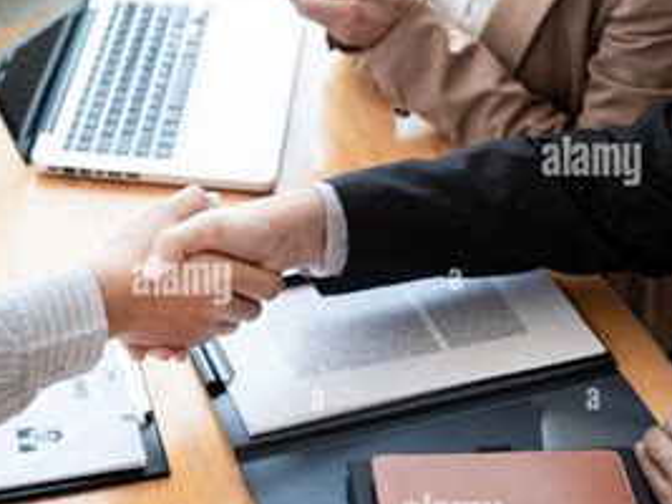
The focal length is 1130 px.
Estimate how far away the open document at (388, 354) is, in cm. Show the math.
Endpoints: (225, 388), (572, 303)
True size ≈ 33.3 cm
Size in the image = √((572 - 225)² + (388 - 303)²) = 357 px
Distance = focal length · true size / size in the image = 1130 · 33.3 / 357 = 105.4 cm
